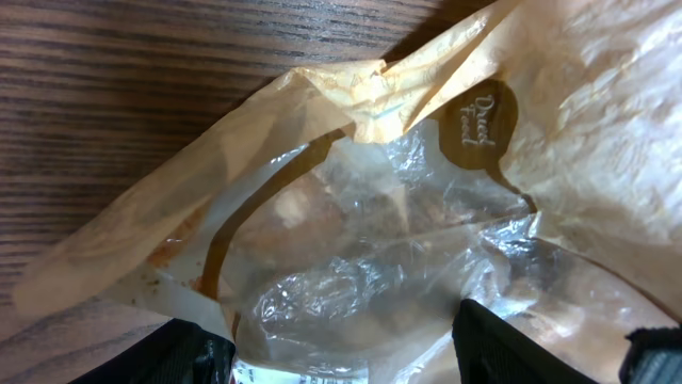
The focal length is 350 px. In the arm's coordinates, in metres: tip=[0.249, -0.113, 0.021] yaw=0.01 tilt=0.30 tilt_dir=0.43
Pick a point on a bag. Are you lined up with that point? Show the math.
Bag: pixel (427, 203)
Spot straight below the gripper: (335, 307)
Offset right in the image ≈ 0.031 m
Offset up in the image ≈ 0.025 m
Image right, in the arm's axes = (cos(yaw), sin(yaw)) = (cos(0.01), sin(0.01)) = (1.000, 0.010)
Image up, in the arm's axes = (-sin(yaw), cos(yaw)) = (-0.010, 1.000)
Move = offset right · image right + offset up · image up = 0.031 · (1.000, 0.010) + 0.025 · (-0.010, 1.000) = (0.031, 0.025) m
New position = tip + move = (0.249, -0.113) + (0.031, 0.025) = (0.280, -0.088) m
Length of the move = √(0.031² + 0.025²) = 0.040 m
Lined up (within 0.02 m)? 0.040 ≥ 0.02, so no
